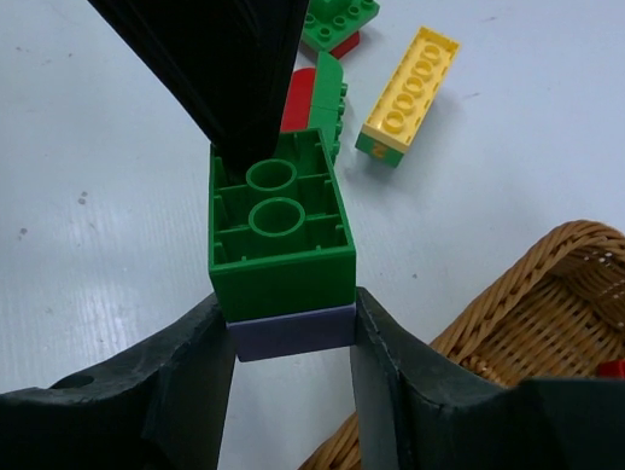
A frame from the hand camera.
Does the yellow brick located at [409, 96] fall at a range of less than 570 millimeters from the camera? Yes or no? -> Yes.
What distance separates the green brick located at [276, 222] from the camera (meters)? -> Roughly 0.116 meters.
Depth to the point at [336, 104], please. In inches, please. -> Roughly 12.5 inches.
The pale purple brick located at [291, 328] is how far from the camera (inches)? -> Roughly 4.7 inches.
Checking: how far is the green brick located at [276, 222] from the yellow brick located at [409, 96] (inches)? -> Roughly 8.6 inches.
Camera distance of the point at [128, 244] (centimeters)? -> Roughly 29.9 centimeters.
